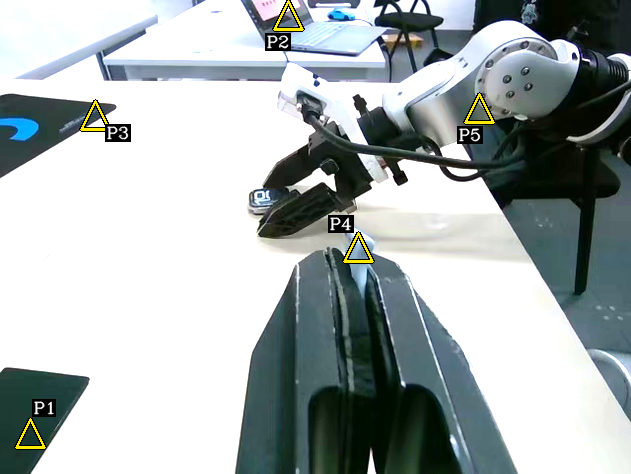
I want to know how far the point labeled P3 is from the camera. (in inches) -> About 23.8 inches
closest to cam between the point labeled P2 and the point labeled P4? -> The point labeled P4
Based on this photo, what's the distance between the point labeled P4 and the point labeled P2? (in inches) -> About 43.3 inches
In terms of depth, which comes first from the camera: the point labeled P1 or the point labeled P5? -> The point labeled P1
